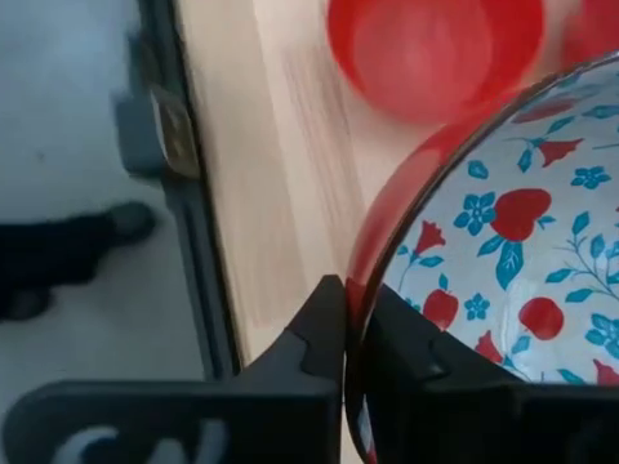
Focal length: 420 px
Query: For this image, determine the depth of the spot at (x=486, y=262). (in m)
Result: Roughly 0.135 metres.
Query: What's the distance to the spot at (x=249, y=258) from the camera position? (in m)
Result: Roughly 0.285 metres.
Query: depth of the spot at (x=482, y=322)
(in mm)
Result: Roughly 138 millimetres.
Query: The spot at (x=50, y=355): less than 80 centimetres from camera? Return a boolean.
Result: False
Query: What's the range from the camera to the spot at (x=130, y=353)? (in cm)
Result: Roughly 113.6 centimetres.
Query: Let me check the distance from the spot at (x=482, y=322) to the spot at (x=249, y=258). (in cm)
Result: Roughly 17.8 centimetres.
